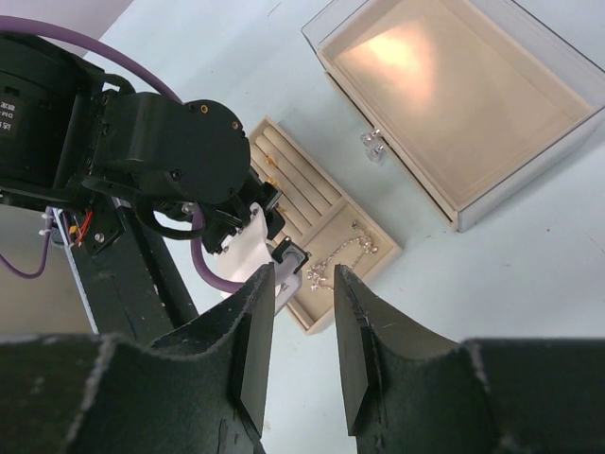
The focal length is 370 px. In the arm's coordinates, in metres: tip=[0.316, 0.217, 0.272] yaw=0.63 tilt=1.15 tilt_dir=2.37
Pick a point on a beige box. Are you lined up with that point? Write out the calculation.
Beige box: at (475, 95)
Where the gripper would land, going straight down: (397, 298)
Error right in the image ≈ 0.092 m
Error up in the image ≈ 0.183 m
Image right, in the arm's axes = (cos(yaw), sin(yaw)) = (cos(0.63), sin(0.63)) = (0.808, 0.589)
Image up, in the arm's axes = (-sin(yaw), cos(yaw)) = (-0.589, 0.808)
Move = error right × image right + error up × image up = 0.092 × (0.808, 0.589) + 0.183 × (-0.589, 0.808) = (-0.033, 0.202) m
Goal = tip + move = (0.316, 0.217) + (-0.033, 0.202) = (0.283, 0.419) m
Distance to move = √((-0.033)² + 0.202²) = 0.205 m
Lined up (within 0.02 m)? 0.205 ≥ 0.02, so no
